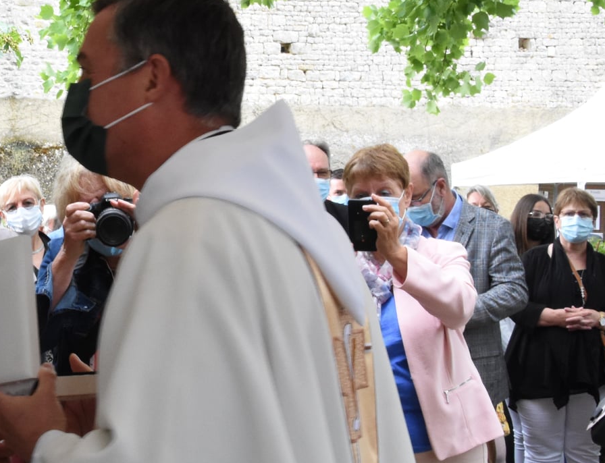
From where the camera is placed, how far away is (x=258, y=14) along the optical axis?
2680 cm

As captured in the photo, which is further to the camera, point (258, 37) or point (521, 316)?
point (258, 37)

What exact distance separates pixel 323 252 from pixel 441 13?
317 inches

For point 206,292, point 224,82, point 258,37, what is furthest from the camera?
point 258,37

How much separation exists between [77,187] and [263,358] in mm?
2856

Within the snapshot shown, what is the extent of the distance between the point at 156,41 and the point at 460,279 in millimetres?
2793

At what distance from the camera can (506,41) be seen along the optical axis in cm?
2829

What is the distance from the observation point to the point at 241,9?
78.5ft

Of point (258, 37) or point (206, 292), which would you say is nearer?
point (206, 292)

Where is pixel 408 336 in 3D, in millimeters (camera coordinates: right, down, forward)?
(400, 401, 4862)

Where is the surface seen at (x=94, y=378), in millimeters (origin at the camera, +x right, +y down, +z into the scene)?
(-362, 256, 2167)

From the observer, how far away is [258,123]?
83.3 inches

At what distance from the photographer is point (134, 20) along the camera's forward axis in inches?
86.8

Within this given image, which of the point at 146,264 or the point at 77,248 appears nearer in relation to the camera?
the point at 146,264

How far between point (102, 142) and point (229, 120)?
230 mm

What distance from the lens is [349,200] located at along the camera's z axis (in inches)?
183

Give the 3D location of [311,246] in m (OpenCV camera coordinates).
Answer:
(0.01, 0.02, 2.01)

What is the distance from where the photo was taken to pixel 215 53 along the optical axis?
2.20 m

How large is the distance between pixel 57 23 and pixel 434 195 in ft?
22.4

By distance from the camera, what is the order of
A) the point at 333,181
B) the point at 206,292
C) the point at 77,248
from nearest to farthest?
the point at 206,292
the point at 77,248
the point at 333,181

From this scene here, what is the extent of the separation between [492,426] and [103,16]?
3.01 metres

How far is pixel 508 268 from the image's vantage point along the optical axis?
6593mm

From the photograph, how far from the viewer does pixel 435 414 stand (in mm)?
4672
